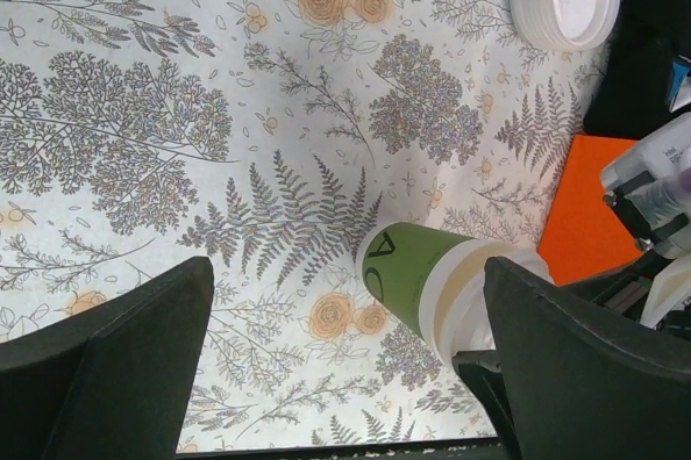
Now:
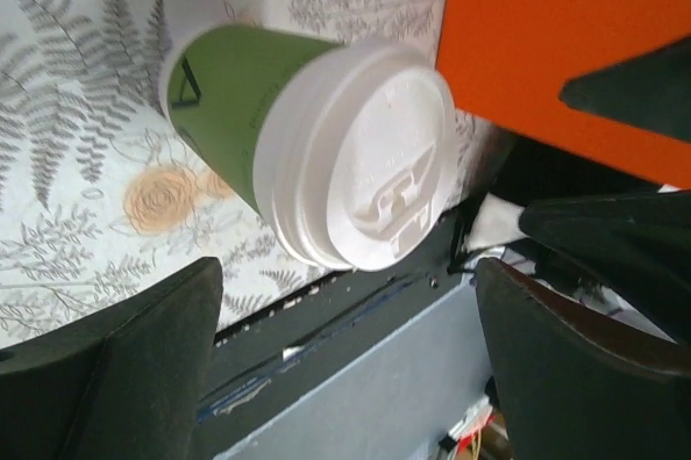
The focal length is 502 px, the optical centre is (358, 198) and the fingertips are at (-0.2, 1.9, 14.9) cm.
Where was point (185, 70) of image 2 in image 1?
[385, 237]
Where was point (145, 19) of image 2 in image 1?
[369, 206]
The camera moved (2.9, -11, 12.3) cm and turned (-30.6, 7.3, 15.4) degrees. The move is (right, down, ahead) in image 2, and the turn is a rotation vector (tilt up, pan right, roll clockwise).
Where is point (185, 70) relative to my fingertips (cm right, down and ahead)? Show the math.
In image 1: (385, 237)
Lens distortion: small
Without the rotation = (385, 237) rotated by (30.6, -7.3, -15.4) degrees = (290, -46)
Parallax in y = -46 - 70 = -116 px
Pixels from centre = -46 - 198 = -244 px
Depth = (focal length * move down - pixels from centre * move ahead) / parallax = (502 * (-11) - (-244) * 12.3) / (-116) = (-5522 - (-3001.2)) / (-116) = -2520.8 / (-116) = 21.7 cm
Right of the camera = (x - centre x) * depth / focal length = (185 - 358) * 21.7 / 502 = -7.5 cm
Down from the camera = (y - centre y) * depth / focal length = (70 - 198) * 21.7 / 502 = -5.5 cm
From the fingertips = (right, down, depth) - fingertips = (-7.5, -5.5, 21.7) - (-0.2, 1.9, 14.9) = (-7.3, -7.4, 6.8) cm
Between the fingers? no
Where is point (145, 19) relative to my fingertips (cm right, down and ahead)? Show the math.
In image 1: (369, 206)
Lens distortion: small
Without the rotation = (369, 206) rotated by (30.6, -7.3, -15.4) degrees = (262, -80)
Parallax in x = 262 - 145 = 117 px
Pixels from centre = 262 - 358 = -96 px
Depth = (focal length * move right - pixels from centre * move ahead) / parallax = (502 * 2.9 - (-96) * 12.3) / 117 = (1455.8 - (-1180.8)) / 117 = 2636.6 / 117 = 22.5 cm
Right of the camera = (x - centre x) * depth / focal length = (145 - 358) * 22.5 / 502 = -9.5 cm
Down from the camera = (y - centre y) * depth / focal length = (19 - 198) * 22.5 / 502 = -8.0 cm
From the fingertips = (right, down, depth) - fingertips = (-9.5, -8.0, 22.5) - (-0.2, 1.9, 14.9) = (-9.3, -9.9, 7.6) cm
Between the fingers? no
